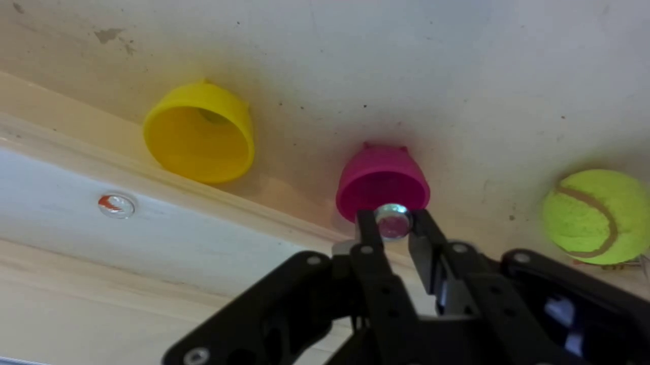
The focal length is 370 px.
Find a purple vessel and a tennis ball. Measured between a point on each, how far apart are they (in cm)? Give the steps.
Purple vessel: at (383, 159), depth ≈ 21.9 cm
Tennis ball: at (596, 217), depth ≈ 22.5 cm
Gap in the image plane ≈ 13.4 cm
Depth gap = 22.5 − 21.9 = 0.6 cm
Straight-line distance = √(gap in the image plane² + depth gap²) = √(13.4² + 0.6²) = 13.4 cm
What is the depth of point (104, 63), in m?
0.206
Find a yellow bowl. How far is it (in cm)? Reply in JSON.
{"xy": [200, 134], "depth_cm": 22.5}
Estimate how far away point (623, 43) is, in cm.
19.5
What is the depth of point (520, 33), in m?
0.192
